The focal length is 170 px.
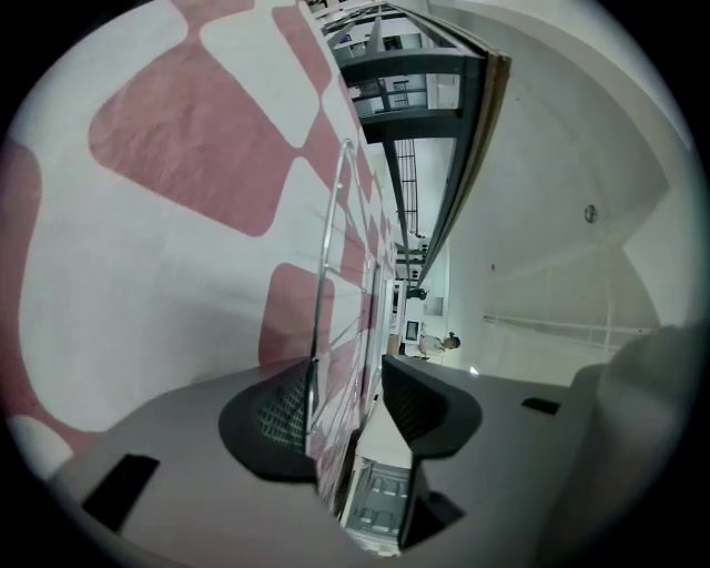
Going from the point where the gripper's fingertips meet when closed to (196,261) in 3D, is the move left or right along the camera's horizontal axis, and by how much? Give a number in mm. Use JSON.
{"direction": "left", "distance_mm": 64}

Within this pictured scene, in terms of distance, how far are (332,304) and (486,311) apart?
21.214 ft

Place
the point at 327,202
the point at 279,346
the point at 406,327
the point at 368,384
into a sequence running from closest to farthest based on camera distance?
1. the point at 279,346
2. the point at 327,202
3. the point at 368,384
4. the point at 406,327

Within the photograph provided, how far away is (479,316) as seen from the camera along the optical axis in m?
4.812

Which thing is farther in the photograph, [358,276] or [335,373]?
[358,276]

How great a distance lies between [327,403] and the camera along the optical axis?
0.158m

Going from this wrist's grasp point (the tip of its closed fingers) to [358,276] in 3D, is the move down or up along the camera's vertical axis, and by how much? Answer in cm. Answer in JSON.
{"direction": "up", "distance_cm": 5.7}

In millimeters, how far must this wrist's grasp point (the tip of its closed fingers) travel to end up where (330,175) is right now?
153

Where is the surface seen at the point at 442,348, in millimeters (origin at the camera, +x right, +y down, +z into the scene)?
(1283, 1003, 2140)

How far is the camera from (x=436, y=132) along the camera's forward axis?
0.298m

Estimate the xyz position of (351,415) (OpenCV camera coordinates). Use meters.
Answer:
(-0.003, 0.234, 0.241)

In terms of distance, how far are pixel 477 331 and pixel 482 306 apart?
84.6 centimetres

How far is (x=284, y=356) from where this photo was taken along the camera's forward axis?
0.098 m

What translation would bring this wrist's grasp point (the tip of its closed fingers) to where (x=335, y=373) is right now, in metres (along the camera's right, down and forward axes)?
(-0.028, 0.054, 0.065)

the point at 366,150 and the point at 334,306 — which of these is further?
the point at 366,150

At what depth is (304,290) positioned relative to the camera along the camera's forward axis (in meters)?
0.116

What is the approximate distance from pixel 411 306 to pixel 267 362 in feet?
7.884

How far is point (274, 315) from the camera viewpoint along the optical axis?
0.294 ft

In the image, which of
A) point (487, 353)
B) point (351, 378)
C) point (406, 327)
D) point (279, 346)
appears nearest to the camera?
point (279, 346)

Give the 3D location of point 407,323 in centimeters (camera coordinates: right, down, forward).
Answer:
(78.0, 62.8, 227.2)

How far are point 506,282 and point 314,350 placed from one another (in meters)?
5.491

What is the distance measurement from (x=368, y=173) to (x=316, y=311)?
242 millimetres

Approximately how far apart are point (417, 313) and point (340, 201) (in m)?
2.351

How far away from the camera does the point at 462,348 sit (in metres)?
4.873

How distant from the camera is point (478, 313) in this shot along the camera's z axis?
4.848 meters

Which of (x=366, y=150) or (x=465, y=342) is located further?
(x=465, y=342)

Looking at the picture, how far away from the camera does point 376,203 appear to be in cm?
31.7
